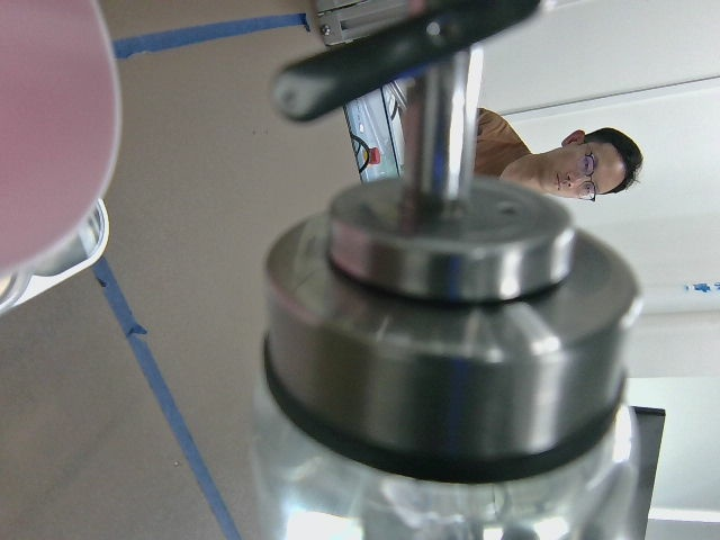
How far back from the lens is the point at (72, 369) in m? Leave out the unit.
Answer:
0.232
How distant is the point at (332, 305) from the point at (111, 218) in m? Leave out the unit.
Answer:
0.125
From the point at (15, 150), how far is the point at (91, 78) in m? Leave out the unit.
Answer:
0.020
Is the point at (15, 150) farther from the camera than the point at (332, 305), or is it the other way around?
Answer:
point at (332, 305)
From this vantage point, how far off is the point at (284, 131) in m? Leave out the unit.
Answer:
0.450
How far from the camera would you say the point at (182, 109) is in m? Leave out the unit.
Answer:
0.321
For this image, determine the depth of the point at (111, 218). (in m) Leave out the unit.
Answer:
0.261
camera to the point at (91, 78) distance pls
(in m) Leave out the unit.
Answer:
0.105
